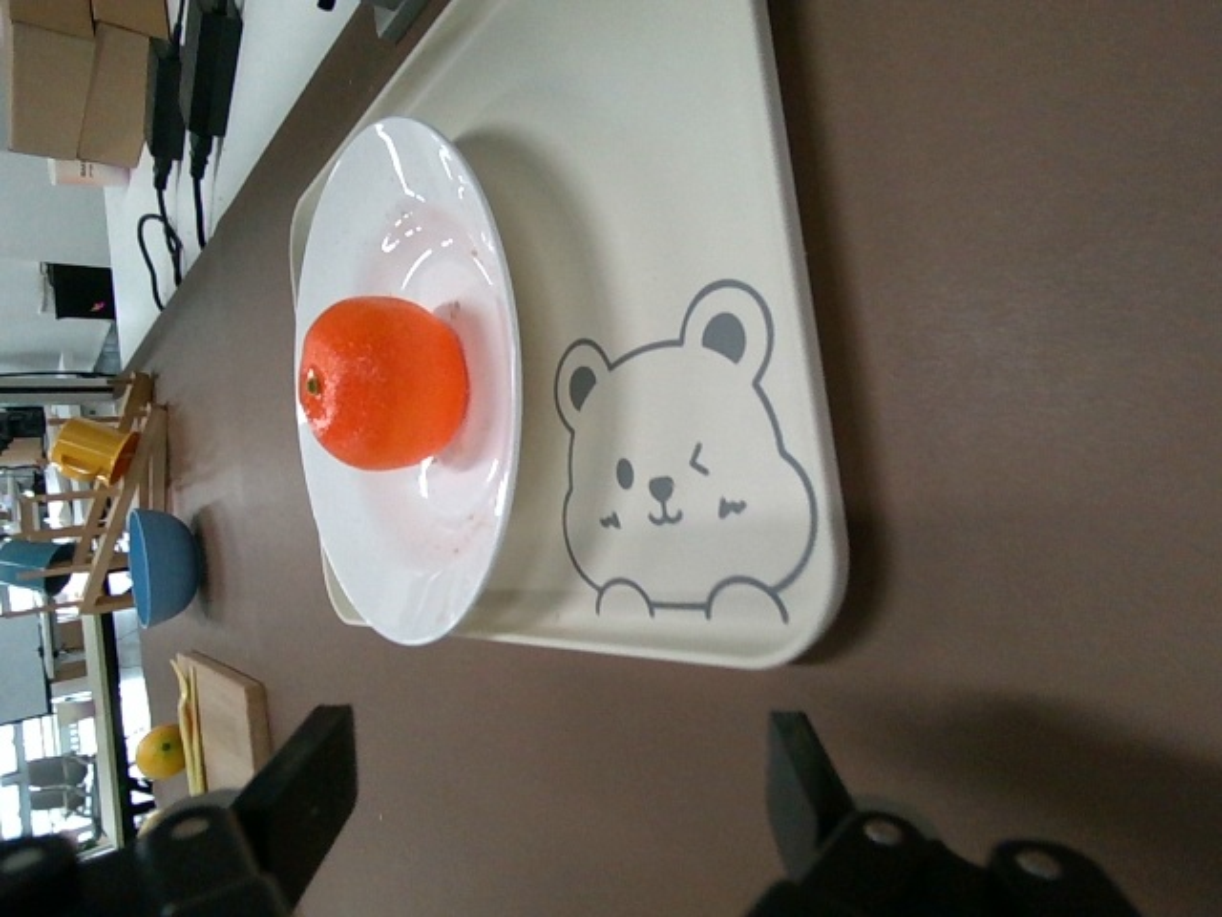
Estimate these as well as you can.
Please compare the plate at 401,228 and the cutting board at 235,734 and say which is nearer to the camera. The plate
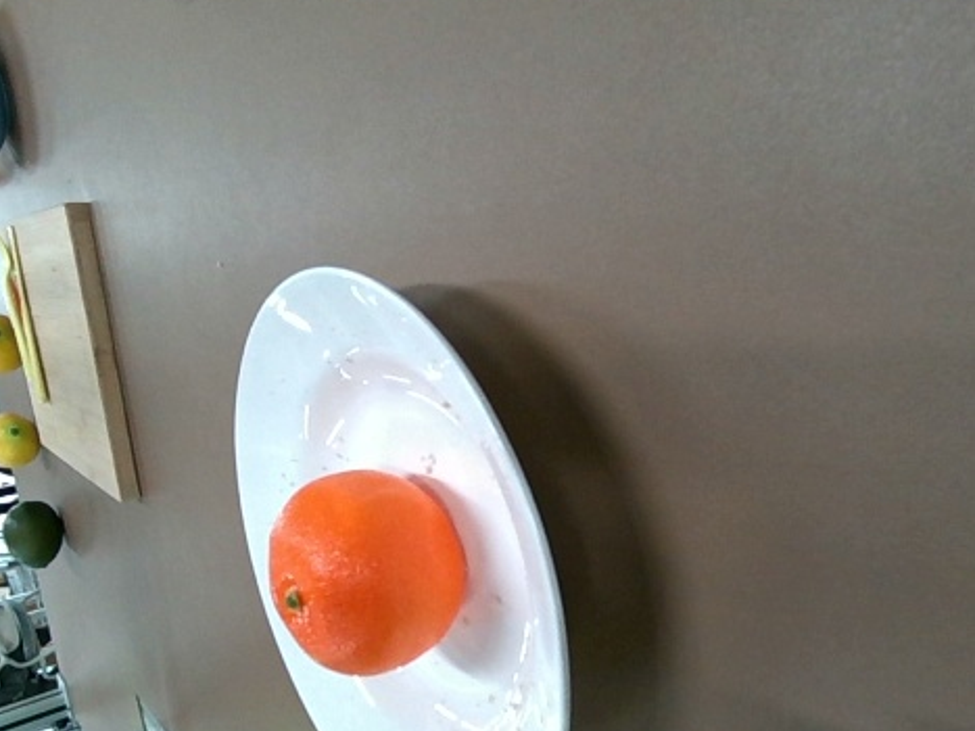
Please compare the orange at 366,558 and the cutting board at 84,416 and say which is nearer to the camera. The orange
